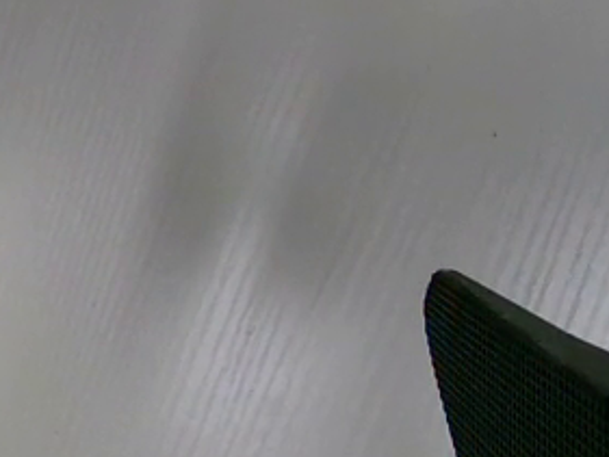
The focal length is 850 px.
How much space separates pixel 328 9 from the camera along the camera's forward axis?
278 mm

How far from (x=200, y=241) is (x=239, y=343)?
3.7 centimetres

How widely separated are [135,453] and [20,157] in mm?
113

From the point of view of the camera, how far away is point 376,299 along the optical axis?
0.945 ft

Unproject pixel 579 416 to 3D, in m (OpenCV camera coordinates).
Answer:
(0.029, 0.020, 0.097)

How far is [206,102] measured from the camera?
28.4 centimetres

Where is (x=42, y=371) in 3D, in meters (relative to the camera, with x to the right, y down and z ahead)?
(-0.094, 0.052, 0.298)

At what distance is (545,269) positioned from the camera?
0.931ft

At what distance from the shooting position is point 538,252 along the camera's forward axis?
0.283 m

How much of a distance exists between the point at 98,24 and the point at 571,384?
227mm

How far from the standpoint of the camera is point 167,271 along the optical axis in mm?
291

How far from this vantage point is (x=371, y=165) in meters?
0.283

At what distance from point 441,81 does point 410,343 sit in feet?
0.283

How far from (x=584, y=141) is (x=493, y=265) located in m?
0.048

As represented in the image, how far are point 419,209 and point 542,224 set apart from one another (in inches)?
1.52

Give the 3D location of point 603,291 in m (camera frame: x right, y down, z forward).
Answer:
(0.093, 0.019, 0.283)

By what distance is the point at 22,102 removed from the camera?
0.288 m

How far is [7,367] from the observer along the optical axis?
11.78 inches
